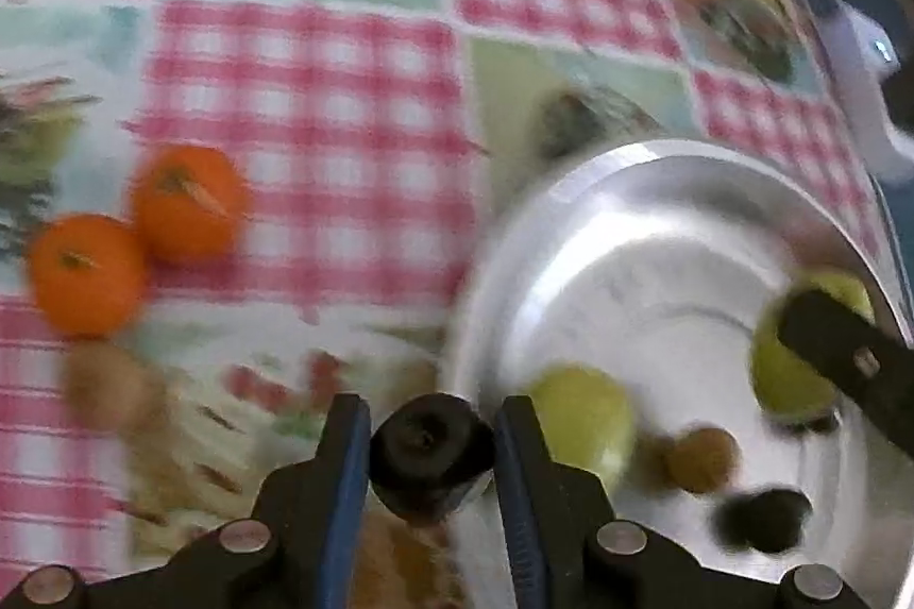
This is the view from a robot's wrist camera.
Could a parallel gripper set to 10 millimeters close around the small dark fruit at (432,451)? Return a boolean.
false
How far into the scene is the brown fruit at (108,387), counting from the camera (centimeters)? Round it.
16 centimeters
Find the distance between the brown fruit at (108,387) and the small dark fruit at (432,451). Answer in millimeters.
95 millimeters
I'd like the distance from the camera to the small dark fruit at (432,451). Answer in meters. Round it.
0.12 meters
